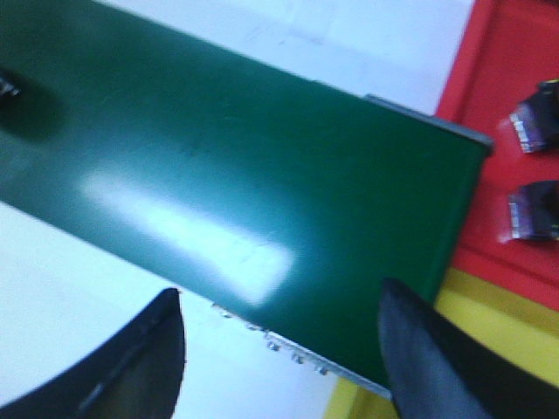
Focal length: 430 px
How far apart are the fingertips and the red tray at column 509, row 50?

32.2 cm.

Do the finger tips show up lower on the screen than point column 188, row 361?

No.

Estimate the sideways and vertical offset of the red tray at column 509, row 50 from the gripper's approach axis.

Right by 17.7 cm, up by 6.1 cm.

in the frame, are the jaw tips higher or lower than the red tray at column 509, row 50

Lower.

